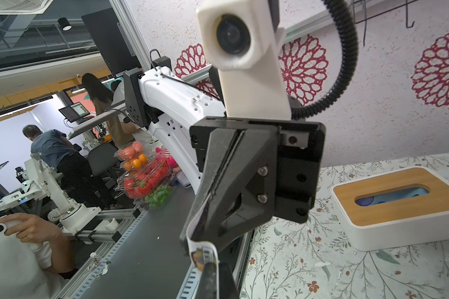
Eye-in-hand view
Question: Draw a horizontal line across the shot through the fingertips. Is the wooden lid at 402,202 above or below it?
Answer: above

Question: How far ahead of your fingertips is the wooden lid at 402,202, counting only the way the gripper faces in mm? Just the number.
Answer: 227

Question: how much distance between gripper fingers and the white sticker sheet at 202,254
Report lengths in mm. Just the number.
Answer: 15

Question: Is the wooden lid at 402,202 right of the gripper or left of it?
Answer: right

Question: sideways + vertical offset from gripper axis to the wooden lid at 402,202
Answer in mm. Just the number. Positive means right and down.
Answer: (334, 127)

